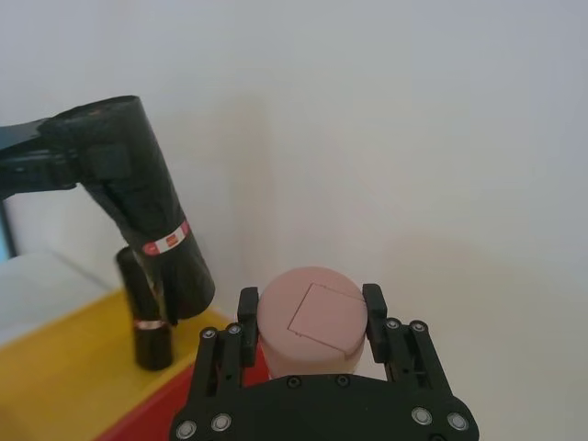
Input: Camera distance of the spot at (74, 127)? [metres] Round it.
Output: 0.20 metres
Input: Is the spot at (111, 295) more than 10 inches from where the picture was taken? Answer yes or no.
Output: yes
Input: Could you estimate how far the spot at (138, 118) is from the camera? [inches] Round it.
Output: 9 inches
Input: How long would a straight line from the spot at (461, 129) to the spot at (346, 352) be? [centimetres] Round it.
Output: 17 centimetres
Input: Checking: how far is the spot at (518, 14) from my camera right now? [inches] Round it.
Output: 8 inches
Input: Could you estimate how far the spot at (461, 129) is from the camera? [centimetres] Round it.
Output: 24 centimetres
